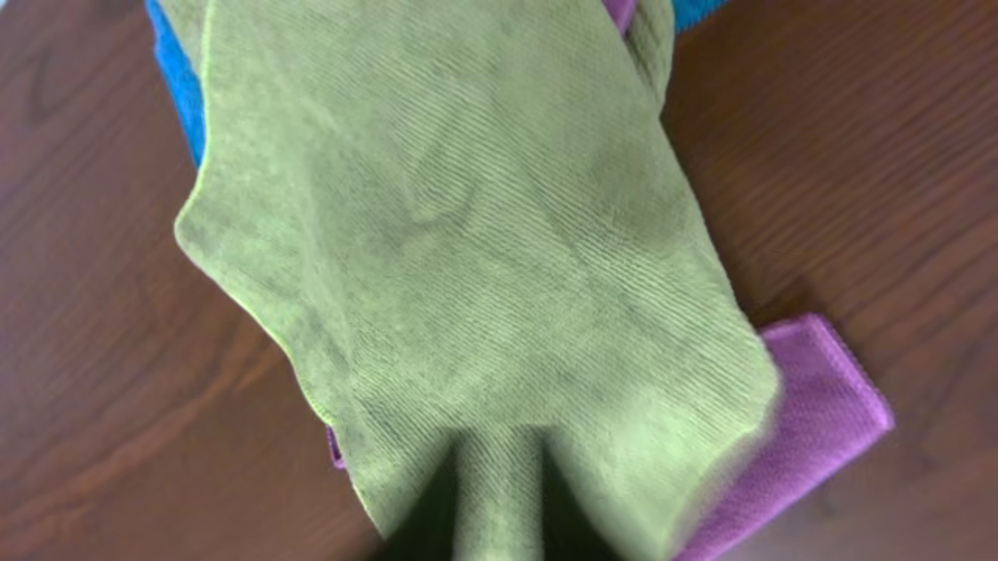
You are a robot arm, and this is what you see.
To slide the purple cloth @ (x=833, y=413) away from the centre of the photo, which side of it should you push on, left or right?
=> left
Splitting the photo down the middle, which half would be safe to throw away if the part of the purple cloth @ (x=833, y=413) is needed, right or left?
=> left
